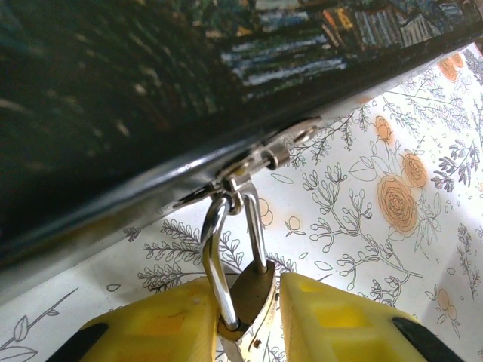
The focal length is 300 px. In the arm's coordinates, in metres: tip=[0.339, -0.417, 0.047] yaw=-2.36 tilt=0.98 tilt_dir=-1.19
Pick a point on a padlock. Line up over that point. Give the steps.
Padlock: at (247, 305)
Spot straight below the gripper: (240, 290)
Offset right in the image ≈ 0.002 m
Offset up in the image ≈ -0.005 m
Image right, in the arm's axes = (cos(yaw), sin(yaw)) = (cos(-2.36), sin(-2.36)) = (-0.710, -0.704)
Image up, in the arm's axes = (-sin(yaw), cos(yaw)) = (0.704, -0.710)
Move = offset right × image right + offset up × image up = 0.002 × (-0.710, -0.704) + (-0.005) × (0.704, -0.710) = (-0.005, 0.002) m
Goal = tip + move = (0.339, -0.417) + (-0.005, 0.002) = (0.334, -0.415) m
Length of the move = √((-0.005)² + 0.002²) = 0.005 m
Lined up already (within 0.02 m)? 0.005 < 0.02, so yes
